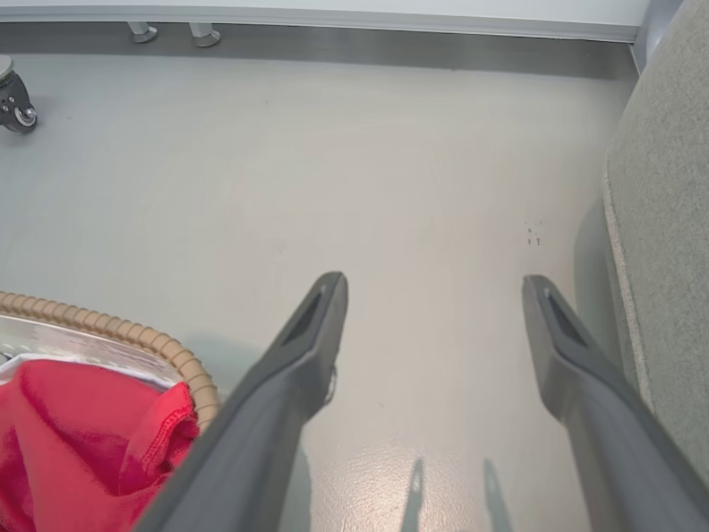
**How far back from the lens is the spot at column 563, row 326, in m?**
0.087 m

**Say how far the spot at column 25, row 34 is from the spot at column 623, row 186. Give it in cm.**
85.4 cm

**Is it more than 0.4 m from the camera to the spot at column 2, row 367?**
no

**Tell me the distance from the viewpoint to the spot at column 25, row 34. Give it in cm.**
70.2 cm

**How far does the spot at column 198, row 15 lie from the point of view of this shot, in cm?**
54.8 cm

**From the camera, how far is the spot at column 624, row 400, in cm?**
6.8 cm

